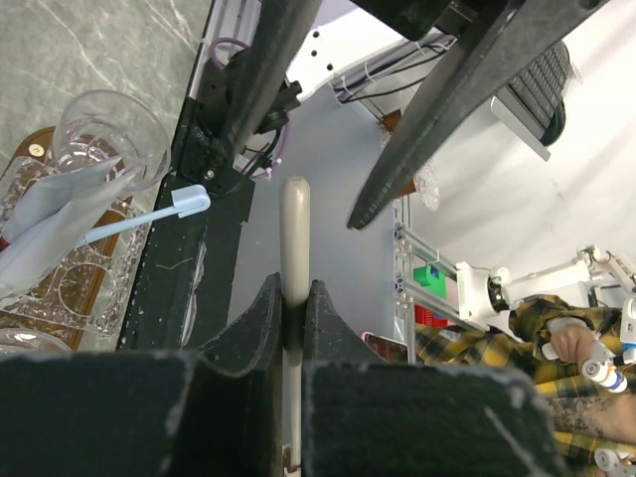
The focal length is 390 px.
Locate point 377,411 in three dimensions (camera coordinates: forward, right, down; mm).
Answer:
(32, 5, 14)

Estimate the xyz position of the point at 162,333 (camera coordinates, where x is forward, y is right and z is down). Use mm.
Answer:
(412, -164, 98)

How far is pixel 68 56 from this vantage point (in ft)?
1.329

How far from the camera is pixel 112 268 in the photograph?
1.206 feet

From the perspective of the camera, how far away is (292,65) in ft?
1.361

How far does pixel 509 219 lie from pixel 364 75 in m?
0.983

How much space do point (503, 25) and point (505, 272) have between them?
0.975 meters

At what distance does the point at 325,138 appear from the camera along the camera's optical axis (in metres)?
0.724

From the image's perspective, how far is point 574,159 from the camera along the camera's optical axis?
114.8 cm

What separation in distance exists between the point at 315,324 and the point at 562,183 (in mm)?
1425

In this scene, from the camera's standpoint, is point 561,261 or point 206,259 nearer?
point 206,259

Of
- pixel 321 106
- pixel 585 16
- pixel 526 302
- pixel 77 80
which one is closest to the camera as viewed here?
pixel 585 16

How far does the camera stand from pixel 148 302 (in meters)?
0.410

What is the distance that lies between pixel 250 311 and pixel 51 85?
1.357 ft

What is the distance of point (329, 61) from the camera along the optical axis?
1.357ft

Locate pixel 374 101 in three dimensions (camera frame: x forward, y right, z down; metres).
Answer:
(0.863, 0.128, -0.310)

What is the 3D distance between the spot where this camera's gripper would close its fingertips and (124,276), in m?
0.305

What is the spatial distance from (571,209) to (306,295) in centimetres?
157.7

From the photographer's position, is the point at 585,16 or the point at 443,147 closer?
the point at 585,16

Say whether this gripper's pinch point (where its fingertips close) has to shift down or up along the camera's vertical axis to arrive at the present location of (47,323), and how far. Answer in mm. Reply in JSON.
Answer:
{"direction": "down", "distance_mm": 49}

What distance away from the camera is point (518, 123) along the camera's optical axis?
667 millimetres

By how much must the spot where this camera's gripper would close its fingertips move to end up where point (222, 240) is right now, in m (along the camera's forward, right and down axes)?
(0.347, -0.115, -0.018)

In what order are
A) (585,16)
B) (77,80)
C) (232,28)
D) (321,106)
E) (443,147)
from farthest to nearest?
(443,147)
(321,106)
(232,28)
(77,80)
(585,16)

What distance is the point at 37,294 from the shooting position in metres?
0.304

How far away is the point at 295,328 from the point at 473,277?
39.04 inches

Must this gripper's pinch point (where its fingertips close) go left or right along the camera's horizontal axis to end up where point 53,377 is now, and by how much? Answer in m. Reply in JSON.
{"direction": "left", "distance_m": 0.017}

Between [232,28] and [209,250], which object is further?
[232,28]
